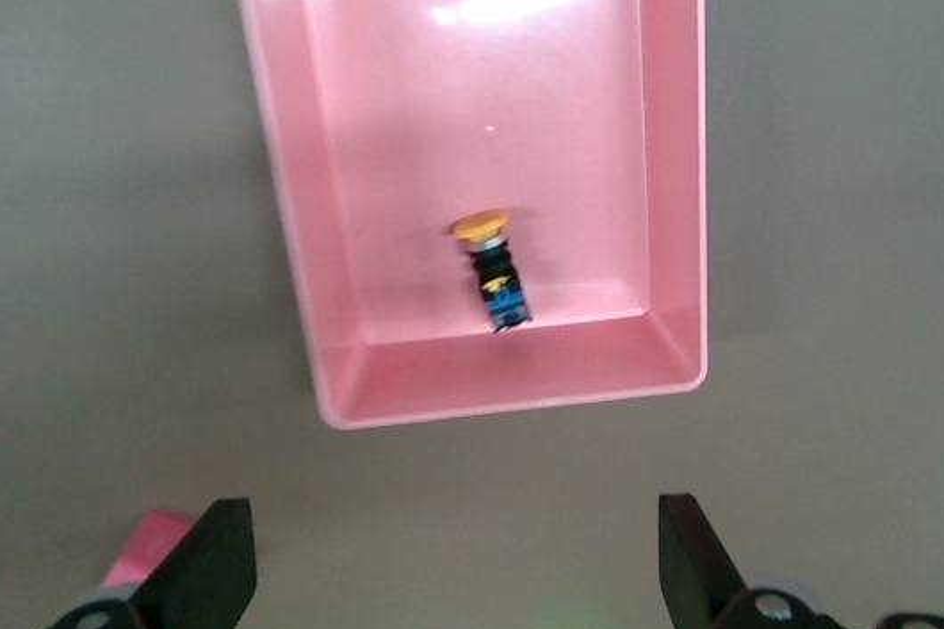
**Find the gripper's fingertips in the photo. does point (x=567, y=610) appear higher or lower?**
Lower.

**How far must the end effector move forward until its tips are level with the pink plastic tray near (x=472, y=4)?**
Approximately 31 centimeters.

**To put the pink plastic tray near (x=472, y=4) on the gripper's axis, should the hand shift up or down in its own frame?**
Up.

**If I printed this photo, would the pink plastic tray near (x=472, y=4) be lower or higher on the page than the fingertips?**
Higher.

